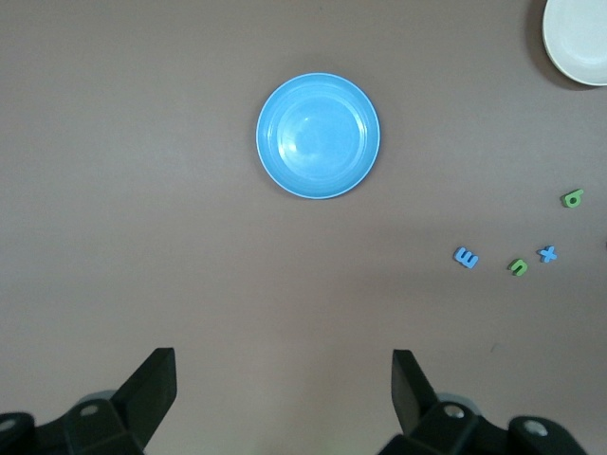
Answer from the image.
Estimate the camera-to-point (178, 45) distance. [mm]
599 mm
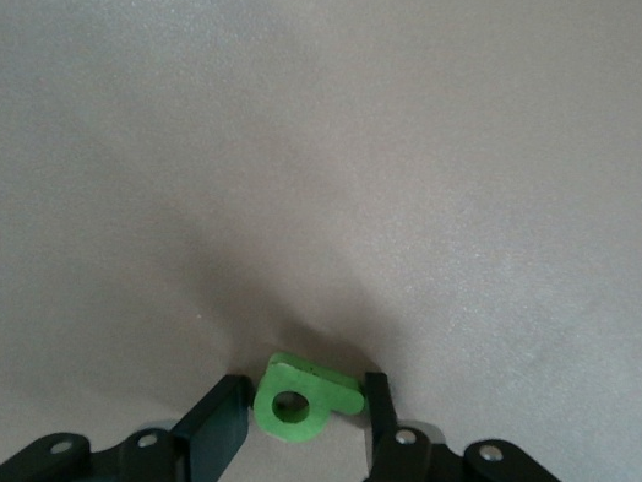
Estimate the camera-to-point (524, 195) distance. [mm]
146 mm
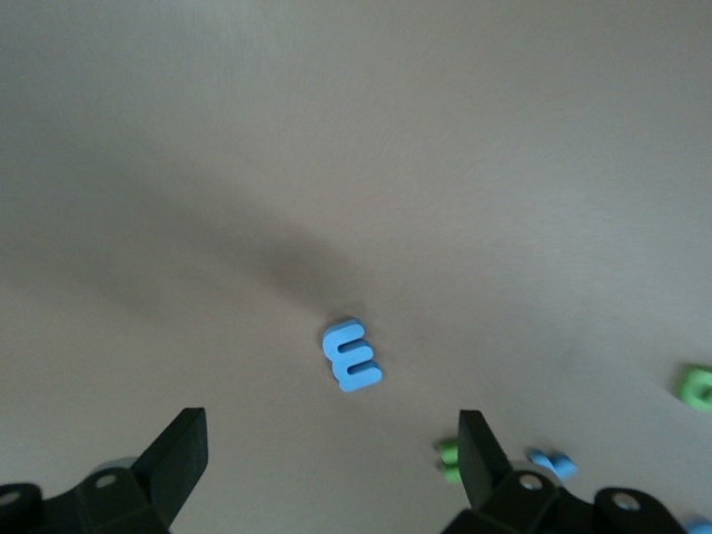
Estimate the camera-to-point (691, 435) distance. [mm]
258 mm
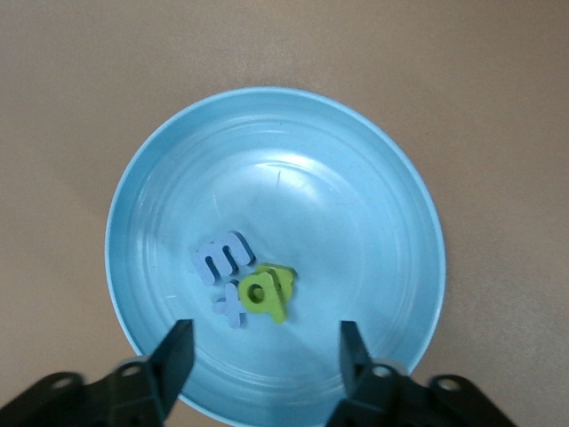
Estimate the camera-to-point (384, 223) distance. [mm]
192 mm
